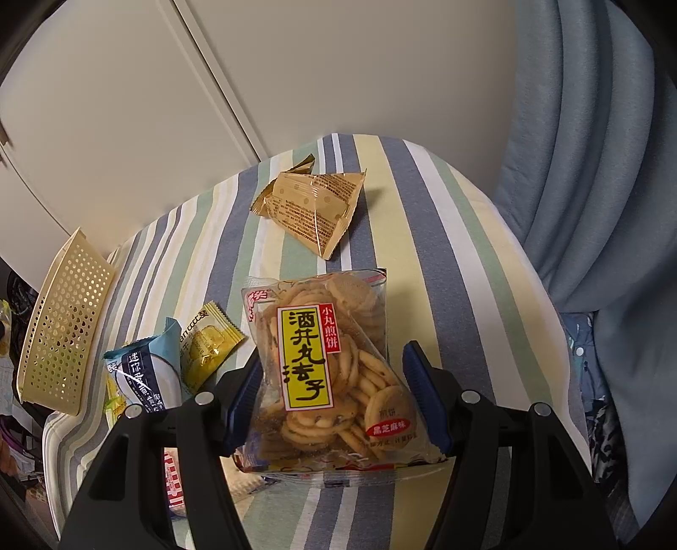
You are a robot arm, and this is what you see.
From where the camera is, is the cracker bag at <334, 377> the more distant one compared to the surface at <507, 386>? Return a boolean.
False
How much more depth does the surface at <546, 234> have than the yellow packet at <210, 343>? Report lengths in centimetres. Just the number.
6.6
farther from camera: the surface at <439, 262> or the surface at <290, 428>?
surface at <439, 262>
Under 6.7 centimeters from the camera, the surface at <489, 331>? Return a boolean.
False
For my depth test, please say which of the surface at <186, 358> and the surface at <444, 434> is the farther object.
surface at <186, 358>
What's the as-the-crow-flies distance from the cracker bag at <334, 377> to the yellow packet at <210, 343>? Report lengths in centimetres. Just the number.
12.8
